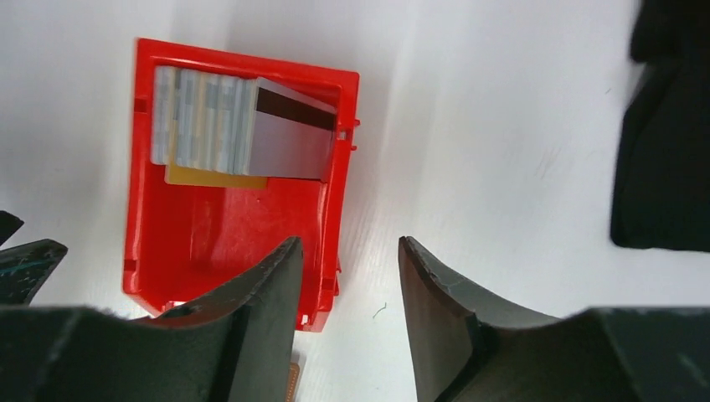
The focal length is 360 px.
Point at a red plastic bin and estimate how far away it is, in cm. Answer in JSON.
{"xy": [203, 230], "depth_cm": 28.0}
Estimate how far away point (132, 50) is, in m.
0.26
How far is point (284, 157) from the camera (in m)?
0.22
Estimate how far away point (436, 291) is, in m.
0.09
